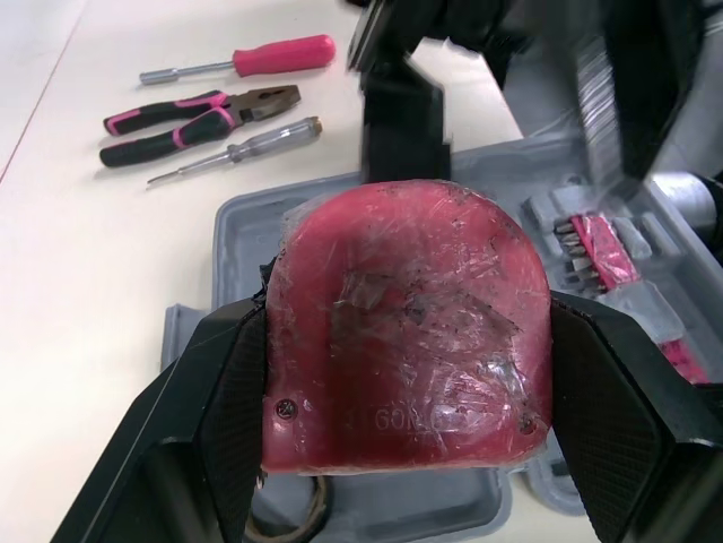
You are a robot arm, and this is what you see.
Q: is the surface at (318, 352) further away than 200 millimetres from cam
Answer yes or no.
A: no
Q: How much distance separates the camera from the red tape measure located at (406, 363)? Use millimetres.
A: Roughly 83 millimetres.
Q: How far is the surface at (318, 352) away from the red tape measure located at (406, 363)? Use millimetres.
A: About 17 millimetres, straight-line.
Q: Give the depth of the surface at (580, 195) relative to the camera. Use millimetres.
A: Maybe 246 millimetres.
Q: Give me the range from the camera to the surface at (543, 291). Use millimetres.
A: The camera is 88 millimetres from the surface at (543, 291).
Q: What's the distance to the surface at (503, 433) from the camera position? Use millimetres.
A: 82 millimetres from the camera.
